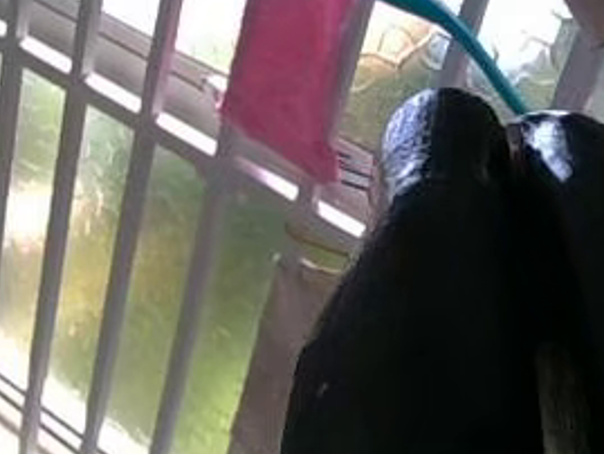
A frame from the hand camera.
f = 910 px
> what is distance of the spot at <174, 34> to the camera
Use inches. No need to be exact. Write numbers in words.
thirty-six inches
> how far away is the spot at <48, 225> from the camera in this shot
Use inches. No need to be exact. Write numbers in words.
forty-four inches
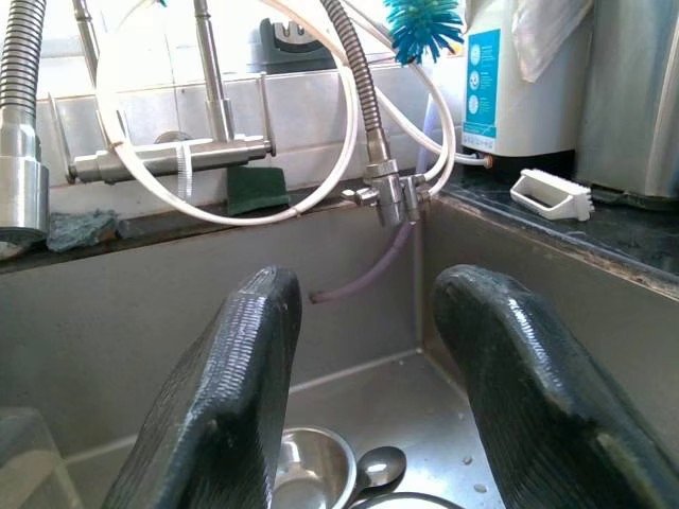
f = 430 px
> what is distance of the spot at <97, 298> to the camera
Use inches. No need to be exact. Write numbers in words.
fifteen inches
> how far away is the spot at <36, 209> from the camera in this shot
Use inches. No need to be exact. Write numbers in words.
seven inches
